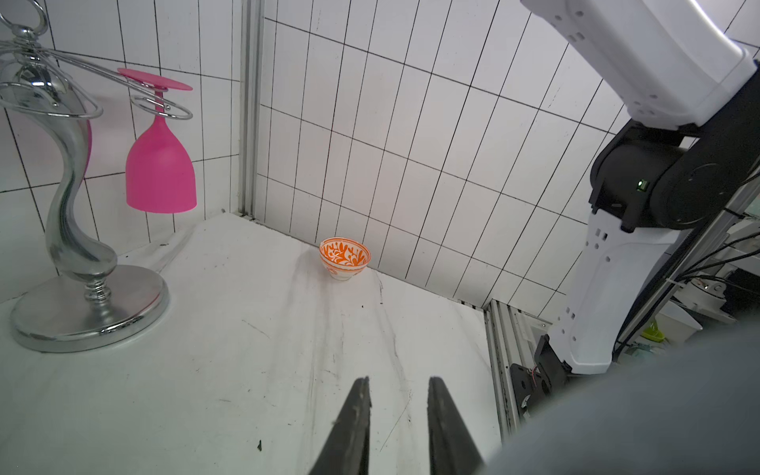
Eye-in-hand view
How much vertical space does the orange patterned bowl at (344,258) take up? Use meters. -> approx. 0.055 meters
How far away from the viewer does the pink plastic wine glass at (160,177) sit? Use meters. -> approx. 0.373 meters
